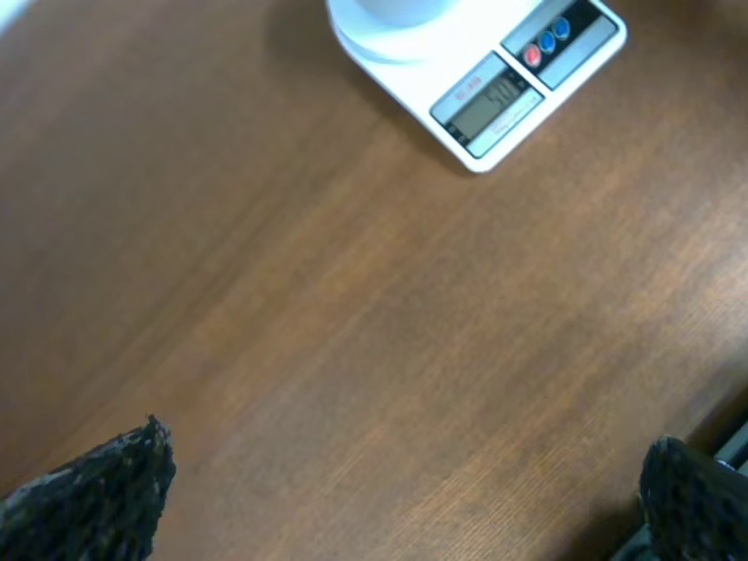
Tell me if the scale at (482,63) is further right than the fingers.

Yes.

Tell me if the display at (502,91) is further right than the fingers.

Yes.

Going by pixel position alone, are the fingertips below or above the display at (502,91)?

Below.

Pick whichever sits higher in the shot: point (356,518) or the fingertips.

The fingertips.

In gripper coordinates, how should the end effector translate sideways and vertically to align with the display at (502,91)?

0.064 meters right and 0.035 meters up.

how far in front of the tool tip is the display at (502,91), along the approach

0.323 meters.

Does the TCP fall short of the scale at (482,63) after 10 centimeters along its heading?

Yes.

